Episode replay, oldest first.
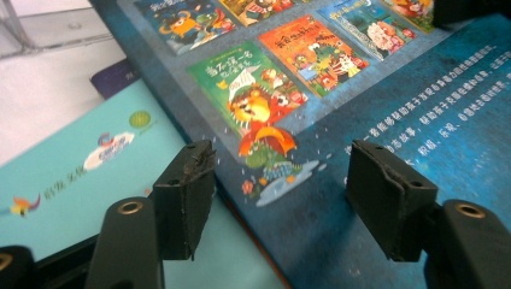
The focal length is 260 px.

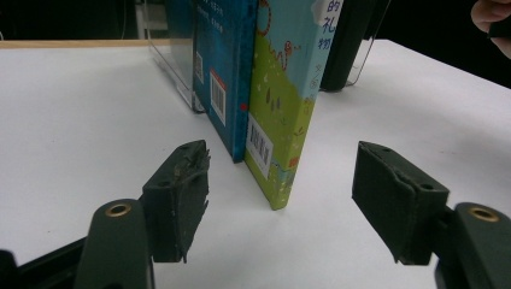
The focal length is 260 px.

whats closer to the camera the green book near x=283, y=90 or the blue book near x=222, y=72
Of the green book near x=283, y=90 and the blue book near x=222, y=72, the lower depth value goes to the green book.
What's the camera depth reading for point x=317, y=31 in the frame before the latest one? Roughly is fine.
Judging by eye, point x=317, y=31 in the frame before the latest one is 138 mm from the camera.
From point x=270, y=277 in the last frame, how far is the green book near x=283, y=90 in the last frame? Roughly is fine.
In the real scene, point x=270, y=277 in the last frame and the green book near x=283, y=90 in the last frame are separated by 107 mm, point to point.
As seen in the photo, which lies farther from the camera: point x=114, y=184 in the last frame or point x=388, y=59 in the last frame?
Of point x=114, y=184 in the last frame and point x=388, y=59 in the last frame, the camera is farther from point x=388, y=59 in the last frame.
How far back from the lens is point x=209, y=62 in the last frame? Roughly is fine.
Point x=209, y=62 in the last frame has a depth from the camera of 218 mm.
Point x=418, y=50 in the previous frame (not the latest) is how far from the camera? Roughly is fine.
The z-distance from the camera to point x=418, y=50 in the previous frame (not the latest) is 132 mm.
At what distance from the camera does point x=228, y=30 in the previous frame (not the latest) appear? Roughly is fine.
From the lens, point x=228, y=30 in the previous frame (not the latest) is about 137 mm away.
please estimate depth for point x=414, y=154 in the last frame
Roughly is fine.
The camera is separated from point x=414, y=154 in the last frame by 274 mm.
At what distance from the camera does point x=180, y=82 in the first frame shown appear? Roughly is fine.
Along the camera's viewing axis, point x=180, y=82 in the first frame shown is 121 mm out.
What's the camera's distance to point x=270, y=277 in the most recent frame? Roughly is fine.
The estimated depth of point x=270, y=277 in the most recent frame from the camera is 151 mm.
